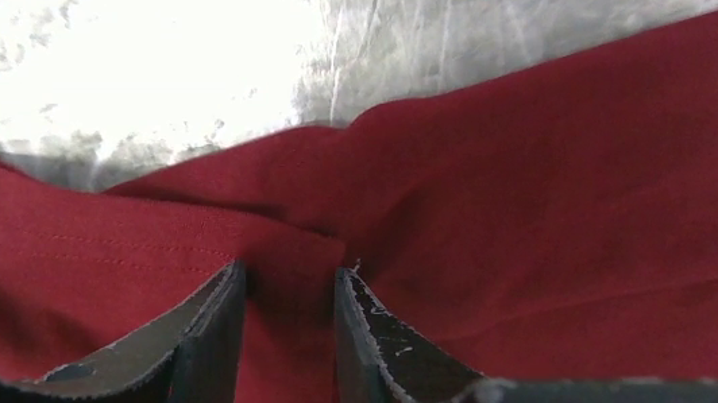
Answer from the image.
how far forward along the approach axis is the red cloth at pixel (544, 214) relative to the finger tips
1.4 cm.
Estimate the left/right move needed to align the gripper with the red cloth.
Right by 7.2 cm.
